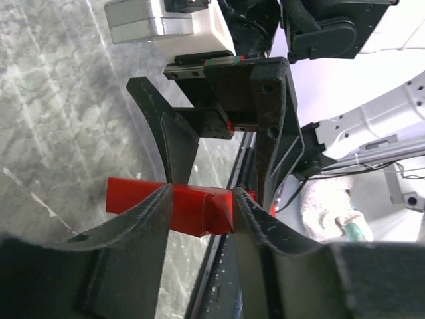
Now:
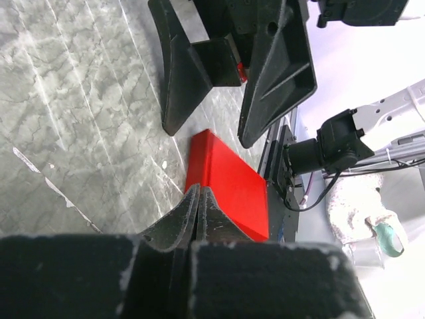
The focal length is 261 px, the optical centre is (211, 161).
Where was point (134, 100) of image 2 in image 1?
[111, 118]
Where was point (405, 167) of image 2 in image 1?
[371, 170]
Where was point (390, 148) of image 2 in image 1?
[358, 153]
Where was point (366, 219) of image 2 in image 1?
[336, 219]
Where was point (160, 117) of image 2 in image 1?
[135, 133]
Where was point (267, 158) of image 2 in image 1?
[241, 164]
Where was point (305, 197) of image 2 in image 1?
[278, 199]
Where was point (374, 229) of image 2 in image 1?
[344, 228]
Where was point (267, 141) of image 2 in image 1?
[241, 148]
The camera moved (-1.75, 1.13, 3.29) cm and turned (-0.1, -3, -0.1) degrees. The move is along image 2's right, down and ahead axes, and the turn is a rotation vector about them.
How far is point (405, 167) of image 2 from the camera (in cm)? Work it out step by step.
Same point in image 1: (371, 170)
Lens distortion: small
Without the rotation = (371, 170) rotated by (0.1, 3, 0.1) degrees = (390, 170)
Parallax in x = 390 - 405 = -15 px
Pixels from centre = 390 - 211 = 179 px
Depth = (focal length × move right - pixels from centre × move ahead) / parallax = (261 × (-1.75) - 179 × 3.29) / (-15) = (-456.75 - 588.91) / (-15) = -1045.66 / (-15) = 69.7 cm
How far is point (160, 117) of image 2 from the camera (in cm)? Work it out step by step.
Same point in image 1: (135, 133)
Lens distortion: small
Without the rotation = (135, 133) rotated by (0.1, 3, 0.1) degrees = (150, 133)
Parallax in y = 133 - 117 = 16 px
Pixels from centre = 133 - 161 = -28 px
Depth = (focal length × move down - pixels from centre × move ahead) / parallax = (261 × 1.13 - (-28) × 3.29) / 16 = (294.93 - (-92.12)) / 16 = 387.05 / 16 = 24.2 cm
